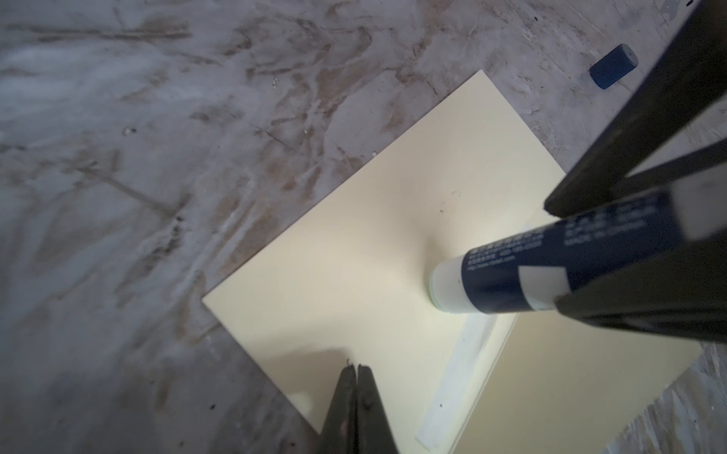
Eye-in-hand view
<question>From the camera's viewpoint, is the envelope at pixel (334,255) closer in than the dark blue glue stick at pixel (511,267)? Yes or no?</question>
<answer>no</answer>
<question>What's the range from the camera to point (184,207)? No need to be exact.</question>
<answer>roughly 97 mm</answer>
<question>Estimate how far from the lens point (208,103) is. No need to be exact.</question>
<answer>roughly 111 mm</answer>
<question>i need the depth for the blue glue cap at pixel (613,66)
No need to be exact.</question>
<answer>roughly 239 mm</answer>
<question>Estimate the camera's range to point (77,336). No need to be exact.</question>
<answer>roughly 77 mm</answer>
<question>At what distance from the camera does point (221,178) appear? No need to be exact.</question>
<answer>roughly 104 mm</answer>
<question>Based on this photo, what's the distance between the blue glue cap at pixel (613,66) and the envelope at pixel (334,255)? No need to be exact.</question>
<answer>roughly 323 mm</answer>
